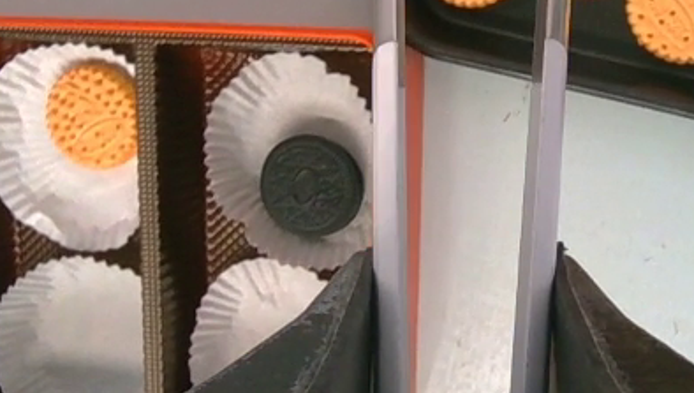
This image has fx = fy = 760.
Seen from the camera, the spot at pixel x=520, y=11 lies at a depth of 316 mm.
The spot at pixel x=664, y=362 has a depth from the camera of 87 mm.
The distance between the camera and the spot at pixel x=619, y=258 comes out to 323 mm.
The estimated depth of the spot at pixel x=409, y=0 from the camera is 323 mm.
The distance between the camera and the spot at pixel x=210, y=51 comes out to 355 mm.
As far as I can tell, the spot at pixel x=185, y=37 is 318 mm from the camera.
